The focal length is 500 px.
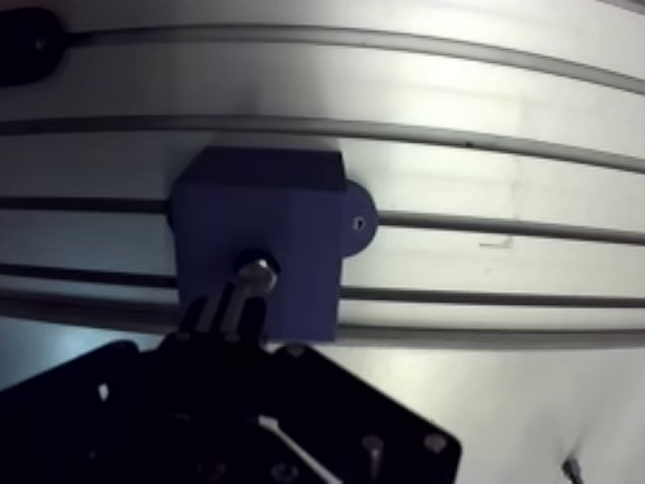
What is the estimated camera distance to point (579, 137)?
257mm

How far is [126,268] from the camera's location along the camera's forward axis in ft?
0.954

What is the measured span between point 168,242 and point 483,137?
0.636ft

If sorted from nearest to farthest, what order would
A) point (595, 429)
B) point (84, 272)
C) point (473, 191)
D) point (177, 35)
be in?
point (177, 35) → point (473, 191) → point (84, 272) → point (595, 429)

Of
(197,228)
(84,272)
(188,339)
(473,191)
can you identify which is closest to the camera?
(188,339)

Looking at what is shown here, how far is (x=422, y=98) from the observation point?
25.1 cm

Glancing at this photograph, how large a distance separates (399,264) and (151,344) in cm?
16.4

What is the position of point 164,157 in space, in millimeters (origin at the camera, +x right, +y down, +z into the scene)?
(-88, -47, 264)

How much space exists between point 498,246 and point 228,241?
167mm

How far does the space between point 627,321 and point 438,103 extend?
0.714 feet

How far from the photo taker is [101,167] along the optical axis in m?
0.265

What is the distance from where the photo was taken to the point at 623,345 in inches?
12.09

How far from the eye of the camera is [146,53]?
0.240m

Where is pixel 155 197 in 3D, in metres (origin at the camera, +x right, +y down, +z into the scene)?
(-0.096, -0.026, 0.273)

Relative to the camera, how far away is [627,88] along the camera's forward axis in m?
0.250

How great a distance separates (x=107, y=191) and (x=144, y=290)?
6.8 centimetres

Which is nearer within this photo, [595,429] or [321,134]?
[321,134]

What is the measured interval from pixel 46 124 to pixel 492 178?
266 mm

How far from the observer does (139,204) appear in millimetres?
280

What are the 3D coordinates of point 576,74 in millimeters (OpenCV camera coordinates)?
(147, -99, 248)

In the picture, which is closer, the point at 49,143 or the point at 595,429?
the point at 49,143

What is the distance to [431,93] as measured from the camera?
250mm

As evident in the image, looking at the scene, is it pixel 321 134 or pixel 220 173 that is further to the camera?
pixel 321 134
